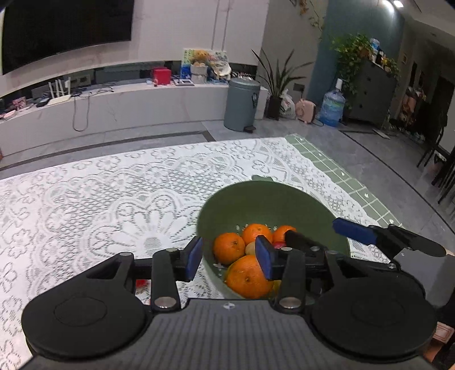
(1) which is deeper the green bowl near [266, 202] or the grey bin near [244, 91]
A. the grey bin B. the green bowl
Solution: A. the grey bin
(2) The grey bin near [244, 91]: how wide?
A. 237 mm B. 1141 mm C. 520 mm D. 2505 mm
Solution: A. 237 mm
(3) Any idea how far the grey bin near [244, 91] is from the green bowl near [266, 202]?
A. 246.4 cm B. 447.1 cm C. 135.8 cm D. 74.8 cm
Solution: C. 135.8 cm
